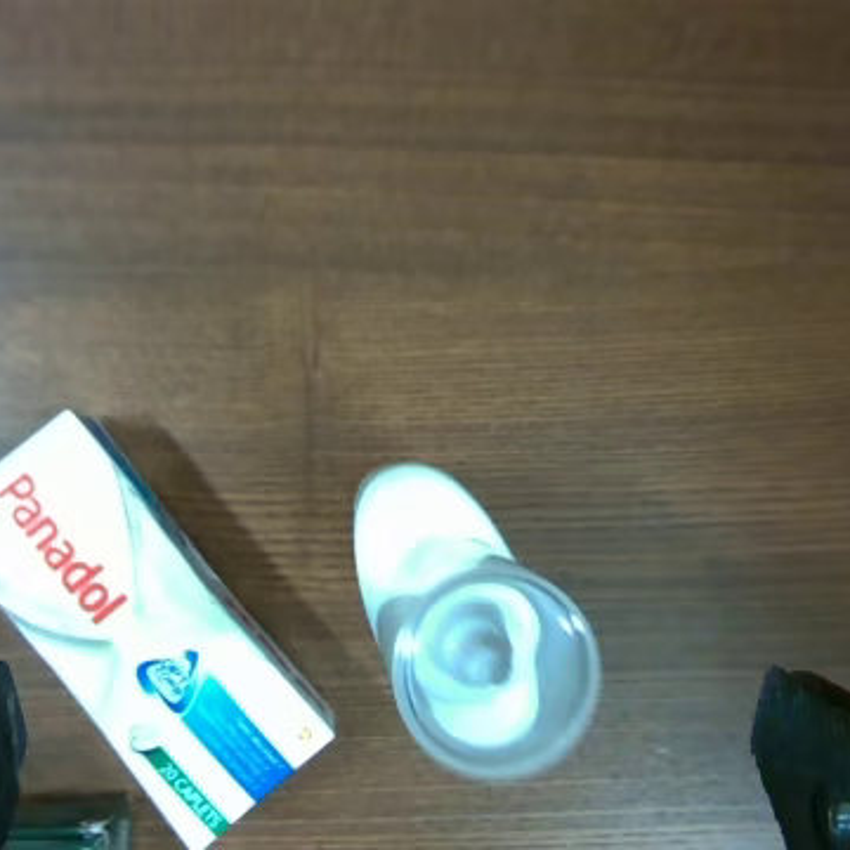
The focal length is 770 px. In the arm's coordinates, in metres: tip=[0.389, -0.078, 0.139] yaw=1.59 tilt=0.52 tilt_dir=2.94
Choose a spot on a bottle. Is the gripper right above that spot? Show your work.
Bottle: pixel (473, 650)
Spot straight below the gripper: (396, 679)
Offset right in the image ~ 0.011 m
Offset up in the image ~ 0.004 m
Image right, in the arm's axes = (cos(yaw), sin(yaw)) = (cos(1.59), sin(1.59)) = (-0.019, 1.000)
Image up, in the arm's axes = (-sin(yaw), cos(yaw)) = (-1.000, -0.019)
Move = offset right * image right + offset up * image up = 0.011 * (-0.019, 1.000) + 0.004 * (-1.000, -0.019) = (-0.004, 0.011) m
New position = tip + move = (0.389, -0.078) + (-0.004, 0.011) = (0.385, -0.067) m
Length of the move = sqrt((-0.004)**2 + 0.011**2) = 0.012 m
Lined up (within 0.02 m)? 0.012 < 0.02, so yes
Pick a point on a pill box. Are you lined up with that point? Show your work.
Pill box: pixel (121, 626)
Spot straight below the gripper: (396, 679)
Offset right in the image ~ -0.063 m
Offset up in the image ~ -0.013 m (measured in the arm's xy plane; from this camera angle, the point appears above the landing spot)
Image right, in the arm's axes = (cos(yaw), sin(yaw)) = (cos(1.59), sin(1.59)) = (-0.019, 1.000)
Image up, in the arm's axes = (-sin(yaw), cos(yaw)) = (-1.000, -0.019)
Move = offset right * image right + offset up * image up = -0.063 * (-0.019, 1.000) + (-0.013) * (-1.000, -0.019) = (0.014, -0.063) m
New position = tip + move = (0.389, -0.078) + (0.014, -0.063) = (0.403, -0.141) m
Length of the move = sqrt(0.014**2 + (-0.063)**2) = 0.065 m
Lined up (within 0.02 m)? 0.065 >= 0.02, so no
